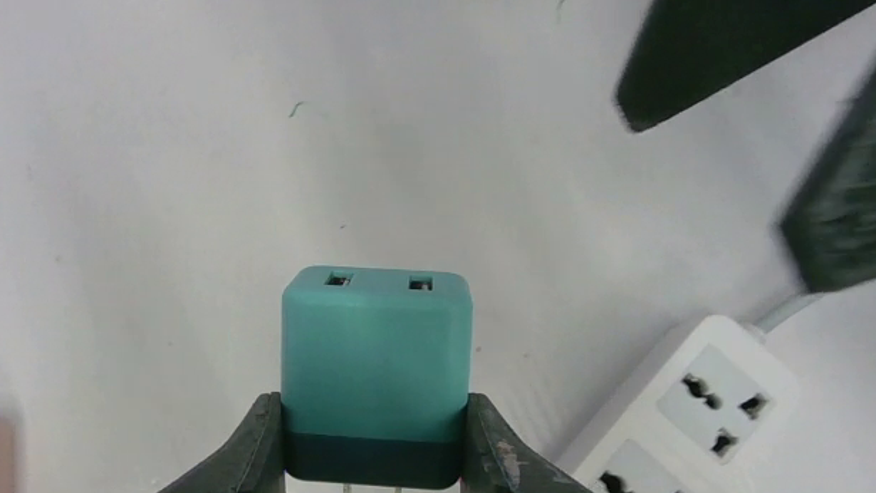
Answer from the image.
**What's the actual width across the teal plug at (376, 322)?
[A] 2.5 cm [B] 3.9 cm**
B

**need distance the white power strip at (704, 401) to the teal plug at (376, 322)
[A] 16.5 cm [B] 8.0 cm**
A

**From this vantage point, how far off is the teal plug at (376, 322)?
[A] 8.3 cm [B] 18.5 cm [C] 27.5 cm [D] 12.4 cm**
D

